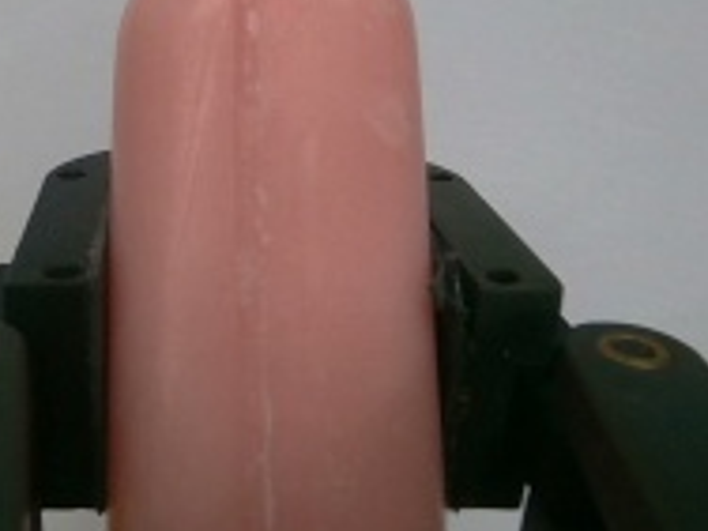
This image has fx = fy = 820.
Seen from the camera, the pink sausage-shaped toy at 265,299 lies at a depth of 3.1 inches.
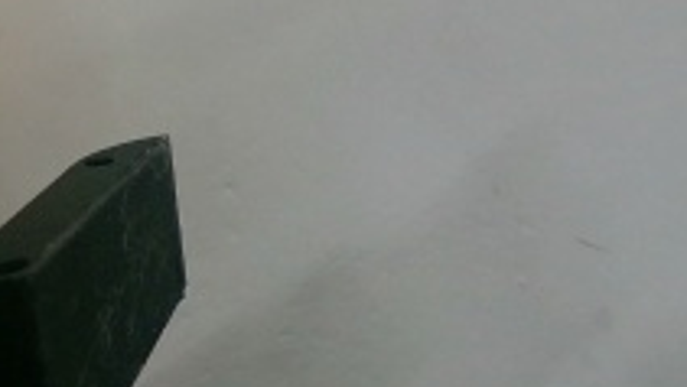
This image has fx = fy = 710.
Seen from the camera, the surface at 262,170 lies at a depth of 5.8 inches.
